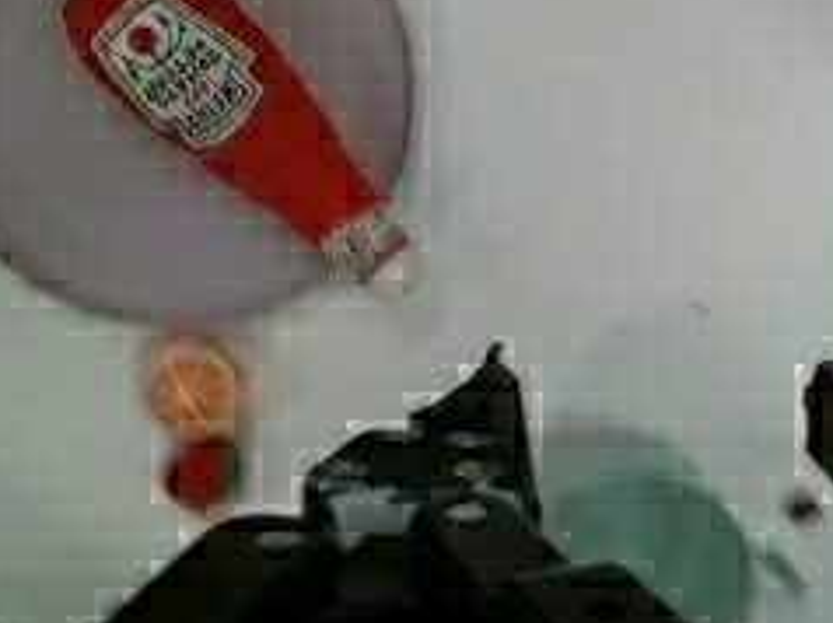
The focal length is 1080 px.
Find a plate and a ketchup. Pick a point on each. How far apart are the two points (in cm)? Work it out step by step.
Plate: at (19, 173), depth ≈ 52.7 cm
Ketchup: at (229, 120), depth ≈ 48.9 cm
Offset across the image ≈ 11.2 cm
Depth offset = 52.7 - 48.9 = 3.8 cm
Straight-line distance = sqrt(offset across the image^2 + depth offset^2) = sqrt(11.2^2 + 3.8^2) = 11.8 cm
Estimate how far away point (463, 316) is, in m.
0.54
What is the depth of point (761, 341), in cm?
54.7
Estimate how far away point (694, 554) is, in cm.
54.1
